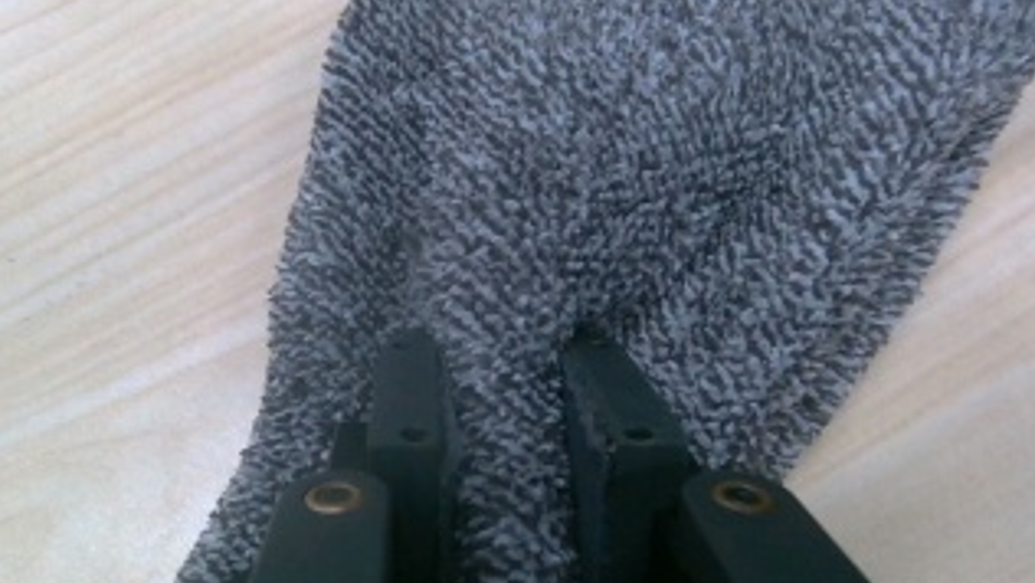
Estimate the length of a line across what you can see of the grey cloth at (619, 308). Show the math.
Physical size ~ 9.1 cm
Opposite edges: (311, 139), (825, 421)
Apparent size = sqrt((825 - 311)**2 + (421 - 139)**2) = 586 px
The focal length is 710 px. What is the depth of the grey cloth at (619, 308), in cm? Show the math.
Distance from the camera = focal length * physical size / apparent size = 710 * 9.1 / 586 = 11.0 cm
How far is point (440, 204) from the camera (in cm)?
11.1
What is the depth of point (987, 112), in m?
0.102
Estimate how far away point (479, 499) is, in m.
0.090
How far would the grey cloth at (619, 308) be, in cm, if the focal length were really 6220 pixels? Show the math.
Distance from the camera = focal length * physical size / apparent size = 6220 * 9.1 / 586 = 96.6 cm
